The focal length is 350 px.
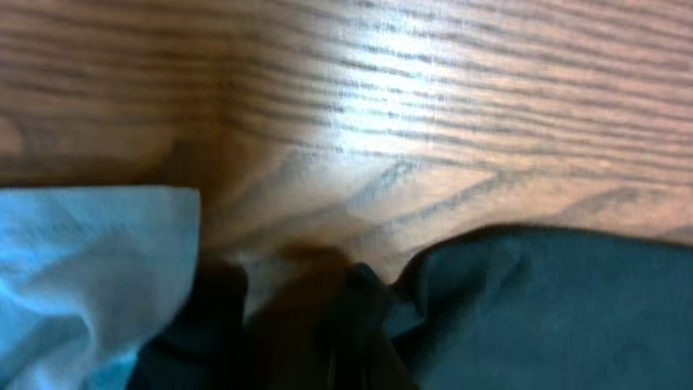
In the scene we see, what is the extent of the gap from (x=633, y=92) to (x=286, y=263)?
123mm

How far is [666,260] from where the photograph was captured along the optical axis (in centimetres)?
13.1

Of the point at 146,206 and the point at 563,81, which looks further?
the point at 563,81

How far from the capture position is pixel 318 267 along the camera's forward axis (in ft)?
0.362

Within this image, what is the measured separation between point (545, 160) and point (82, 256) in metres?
0.134

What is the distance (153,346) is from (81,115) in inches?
2.39

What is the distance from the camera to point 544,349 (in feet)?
0.431

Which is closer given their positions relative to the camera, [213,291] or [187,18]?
[187,18]

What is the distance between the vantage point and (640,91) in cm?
11.2

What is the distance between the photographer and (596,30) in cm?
10.4

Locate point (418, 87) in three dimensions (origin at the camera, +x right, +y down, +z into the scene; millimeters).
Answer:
(20, -31, 100)

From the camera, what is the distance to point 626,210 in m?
0.125

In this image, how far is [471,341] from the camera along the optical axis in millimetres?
123

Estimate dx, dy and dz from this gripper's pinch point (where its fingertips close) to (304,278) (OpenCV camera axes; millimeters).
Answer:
(-13, -8, 15)

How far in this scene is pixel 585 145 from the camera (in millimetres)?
114

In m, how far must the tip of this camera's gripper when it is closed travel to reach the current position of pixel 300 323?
0.026

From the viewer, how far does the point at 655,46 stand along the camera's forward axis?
0.356 ft

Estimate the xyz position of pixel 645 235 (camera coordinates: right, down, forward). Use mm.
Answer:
(111, 15, 130)

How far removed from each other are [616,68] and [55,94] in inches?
6.21

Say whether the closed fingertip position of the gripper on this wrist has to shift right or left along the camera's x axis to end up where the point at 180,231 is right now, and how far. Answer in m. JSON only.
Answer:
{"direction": "left", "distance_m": 0.039}

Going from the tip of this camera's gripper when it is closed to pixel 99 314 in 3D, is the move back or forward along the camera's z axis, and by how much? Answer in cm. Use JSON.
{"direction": "back", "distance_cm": 1.8}

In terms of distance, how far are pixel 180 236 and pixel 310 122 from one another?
0.044 m

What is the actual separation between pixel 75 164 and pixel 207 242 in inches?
1.52

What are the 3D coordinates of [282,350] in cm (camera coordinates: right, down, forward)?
(-2.2, 5.1, 11.7)
